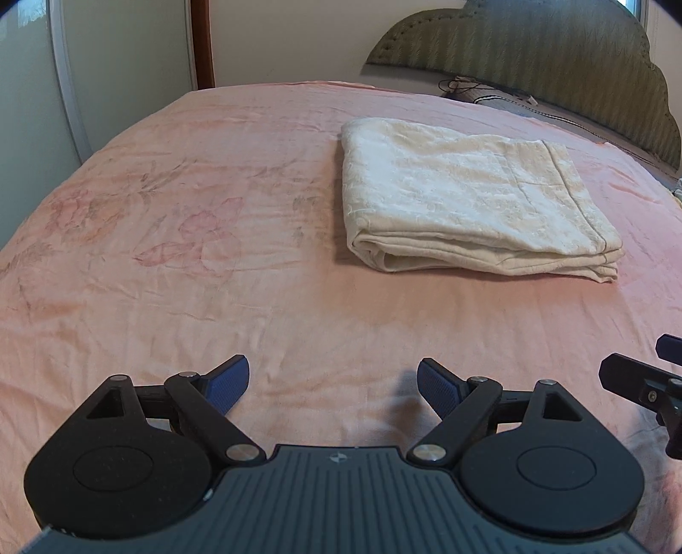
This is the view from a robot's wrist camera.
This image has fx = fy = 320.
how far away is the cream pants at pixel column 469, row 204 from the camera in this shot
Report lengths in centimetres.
22.6 cm
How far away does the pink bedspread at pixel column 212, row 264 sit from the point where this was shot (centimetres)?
20.7 cm
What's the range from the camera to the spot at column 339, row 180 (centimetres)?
29.0 cm
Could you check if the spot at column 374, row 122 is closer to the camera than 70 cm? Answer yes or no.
yes
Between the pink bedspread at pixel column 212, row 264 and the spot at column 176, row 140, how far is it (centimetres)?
26.2 cm
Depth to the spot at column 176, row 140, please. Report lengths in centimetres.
35.0 cm
